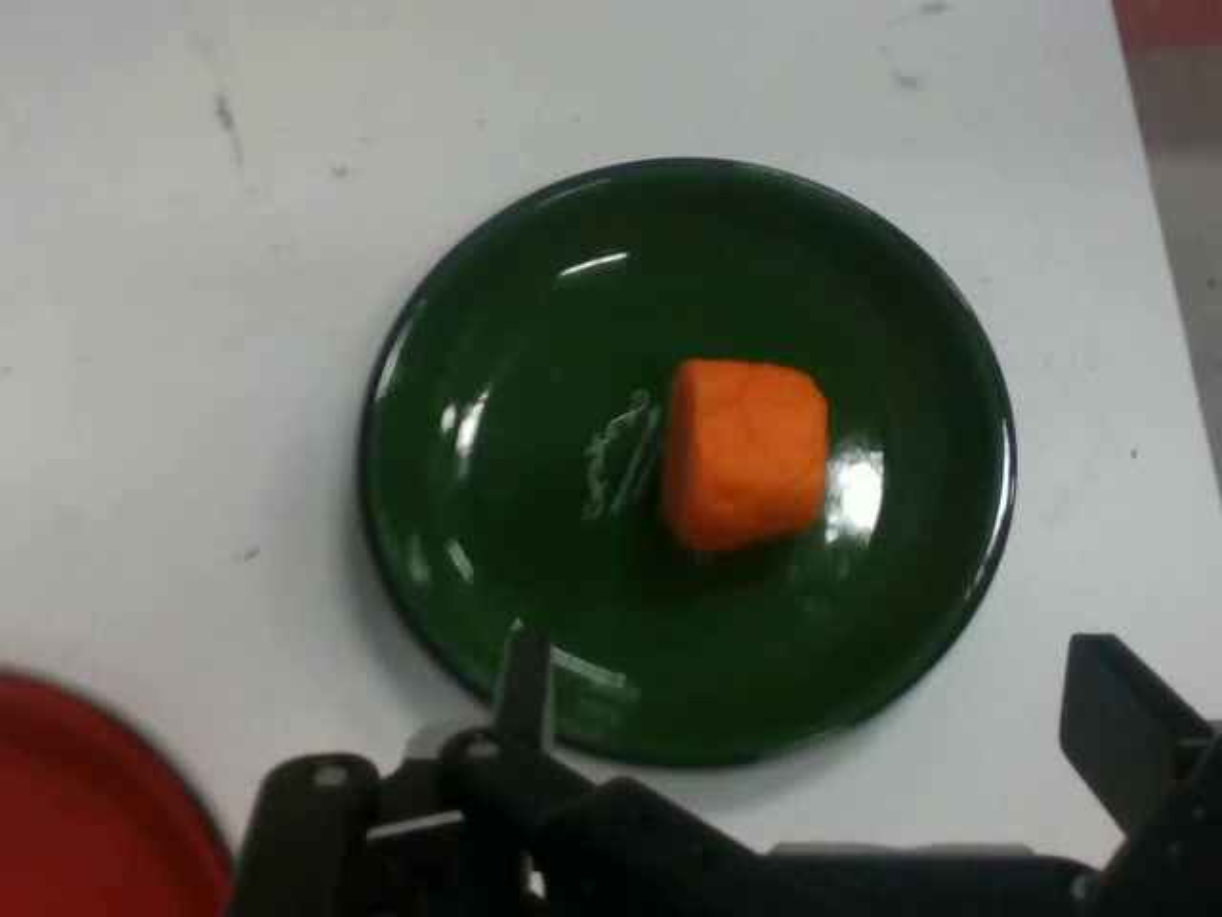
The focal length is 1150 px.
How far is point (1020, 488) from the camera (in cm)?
41.1
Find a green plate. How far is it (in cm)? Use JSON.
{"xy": [497, 459], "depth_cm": 41.6}
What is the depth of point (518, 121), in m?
0.474
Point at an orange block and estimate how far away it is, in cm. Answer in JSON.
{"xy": [747, 451], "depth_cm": 36.0}
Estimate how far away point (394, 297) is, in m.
0.447
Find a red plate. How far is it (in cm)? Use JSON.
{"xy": [84, 801], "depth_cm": 36.8}
